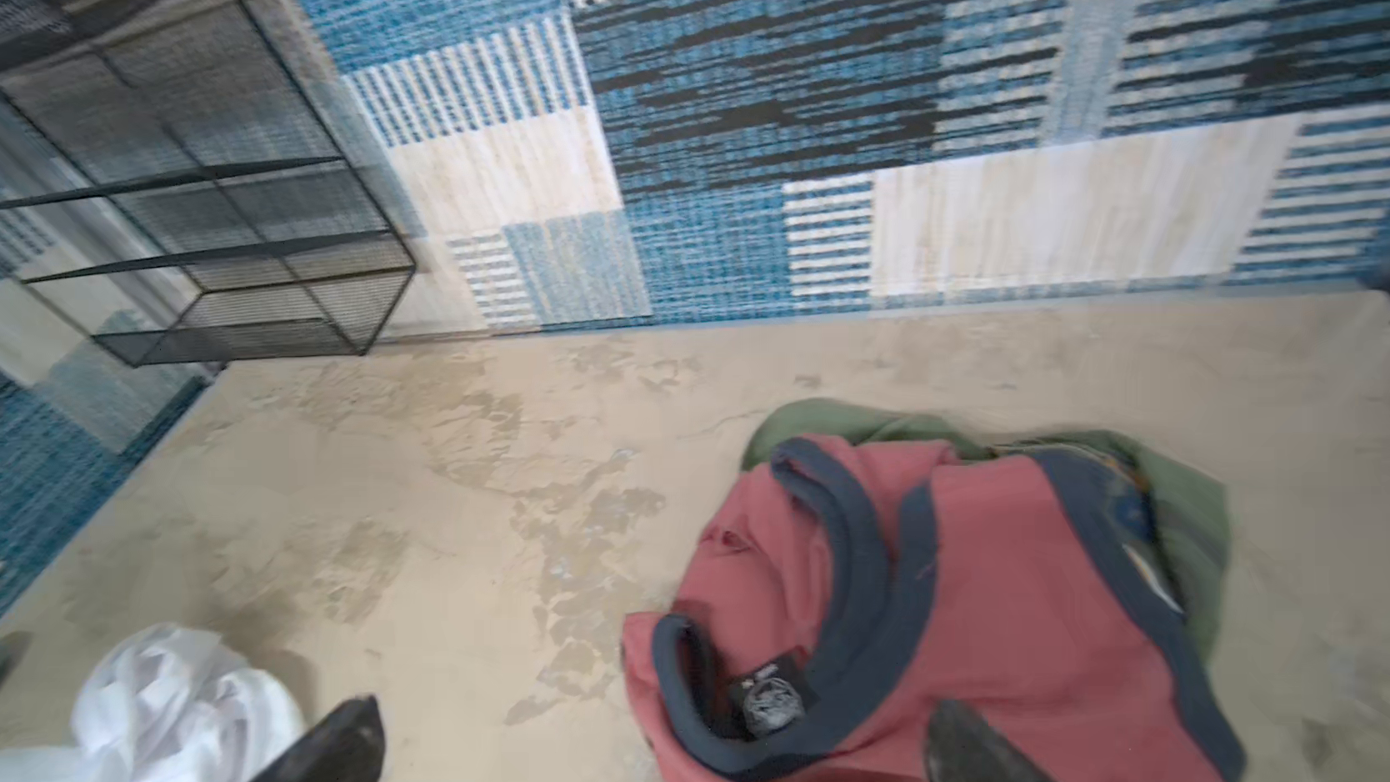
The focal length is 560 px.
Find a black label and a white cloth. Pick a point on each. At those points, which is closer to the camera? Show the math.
Black label: pixel (770, 694), depth ~ 25.3 cm
White cloth: pixel (187, 719), depth ~ 35.6 cm
Compare the depths: 25.3 < 35.6
Closer to the camera: black label
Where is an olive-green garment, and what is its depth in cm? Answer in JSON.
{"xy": [1187, 500], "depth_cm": 27.7}
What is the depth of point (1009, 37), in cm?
36.2
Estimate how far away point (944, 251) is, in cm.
47.0
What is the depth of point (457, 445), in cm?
52.0
